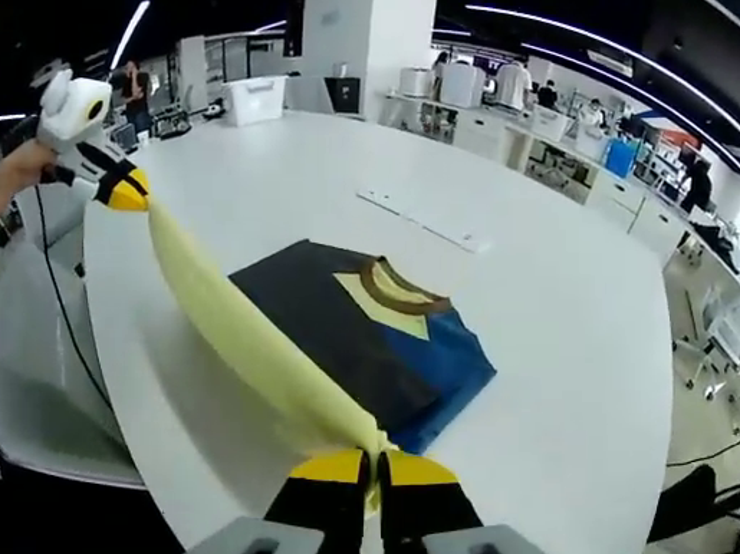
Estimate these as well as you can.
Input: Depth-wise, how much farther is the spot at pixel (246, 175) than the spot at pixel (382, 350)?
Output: ~382 millimeters
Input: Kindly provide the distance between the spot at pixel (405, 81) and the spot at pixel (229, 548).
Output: ~2861 millimeters
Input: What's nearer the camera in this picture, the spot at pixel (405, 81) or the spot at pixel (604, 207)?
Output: the spot at pixel (604, 207)
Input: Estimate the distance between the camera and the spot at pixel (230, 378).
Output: ~290 millimeters
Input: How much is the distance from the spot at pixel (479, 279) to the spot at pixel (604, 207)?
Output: ~1959 millimeters
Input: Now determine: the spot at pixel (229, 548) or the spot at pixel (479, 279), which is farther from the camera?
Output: the spot at pixel (479, 279)
